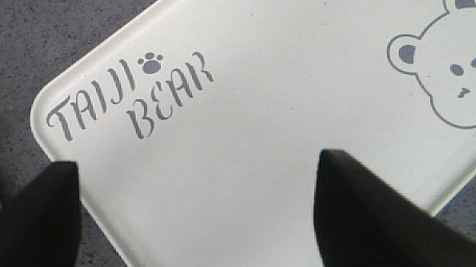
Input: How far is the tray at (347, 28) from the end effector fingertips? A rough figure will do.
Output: Straight-line range from the fingertips to the tray at (347, 28): 341 mm.
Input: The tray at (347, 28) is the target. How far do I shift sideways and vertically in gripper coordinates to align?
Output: Aligning the claw with the tray at (347, 28) in gripper coordinates takes 132 mm right and 63 mm down.
